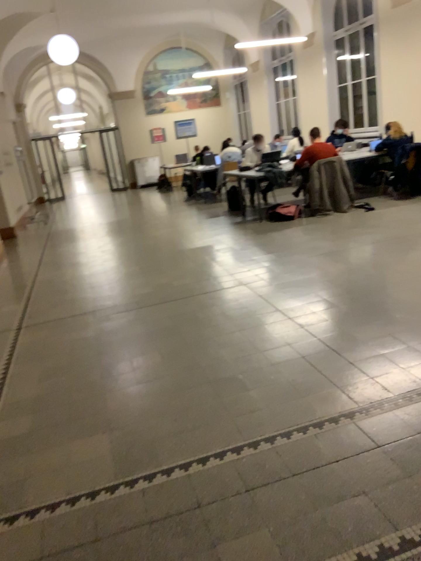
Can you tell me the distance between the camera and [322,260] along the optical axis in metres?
4.71

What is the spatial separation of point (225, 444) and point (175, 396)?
56 centimetres

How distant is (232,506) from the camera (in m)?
1.79

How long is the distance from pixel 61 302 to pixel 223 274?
1626 millimetres

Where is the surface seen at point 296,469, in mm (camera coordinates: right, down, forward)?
(357, 803, 1938)

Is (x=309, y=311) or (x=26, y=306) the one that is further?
(x=26, y=306)

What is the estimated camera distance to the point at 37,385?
3.01m

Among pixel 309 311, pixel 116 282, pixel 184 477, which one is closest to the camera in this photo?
pixel 184 477

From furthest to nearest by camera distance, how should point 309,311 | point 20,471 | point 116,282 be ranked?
point 116,282 → point 309,311 → point 20,471

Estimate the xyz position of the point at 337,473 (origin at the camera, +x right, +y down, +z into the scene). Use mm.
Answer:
(512, 796, 1877)

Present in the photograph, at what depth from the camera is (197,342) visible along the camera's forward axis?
10.9ft

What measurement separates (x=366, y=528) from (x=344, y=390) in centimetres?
90

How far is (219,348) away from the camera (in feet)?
10.4

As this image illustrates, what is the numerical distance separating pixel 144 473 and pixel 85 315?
2.34 m

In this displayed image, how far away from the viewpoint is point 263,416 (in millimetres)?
2328

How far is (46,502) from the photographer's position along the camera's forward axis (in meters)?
1.95

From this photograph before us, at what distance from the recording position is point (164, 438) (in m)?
2.27

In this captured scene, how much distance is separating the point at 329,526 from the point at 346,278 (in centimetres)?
273

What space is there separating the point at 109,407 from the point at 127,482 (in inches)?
26.1

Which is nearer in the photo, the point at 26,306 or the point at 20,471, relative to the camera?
the point at 20,471

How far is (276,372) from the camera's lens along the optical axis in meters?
2.74

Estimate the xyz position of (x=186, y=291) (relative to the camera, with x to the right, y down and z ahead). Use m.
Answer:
(-0.22, 0.16, 4.42)

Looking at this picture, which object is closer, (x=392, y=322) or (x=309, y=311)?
(x=392, y=322)
